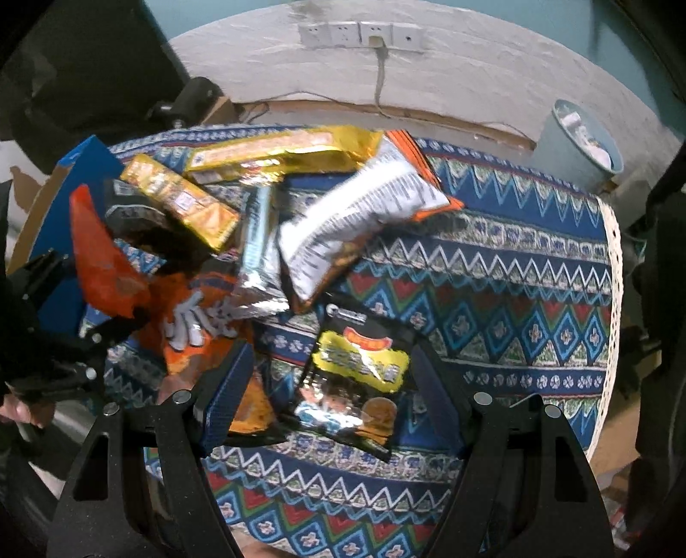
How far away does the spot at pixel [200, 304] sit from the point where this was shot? Approximately 16.8 centimetres.
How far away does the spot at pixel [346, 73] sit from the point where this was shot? Approximately 61.8 centimetres.
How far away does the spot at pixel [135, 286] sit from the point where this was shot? Approximately 14.1 centimetres.
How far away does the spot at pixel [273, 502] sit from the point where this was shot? Approximately 15.2 centimetres.
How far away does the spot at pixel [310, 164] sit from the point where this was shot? Approximately 22.7 centimetres.
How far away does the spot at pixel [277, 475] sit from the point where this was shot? Approximately 16.7 centimetres.
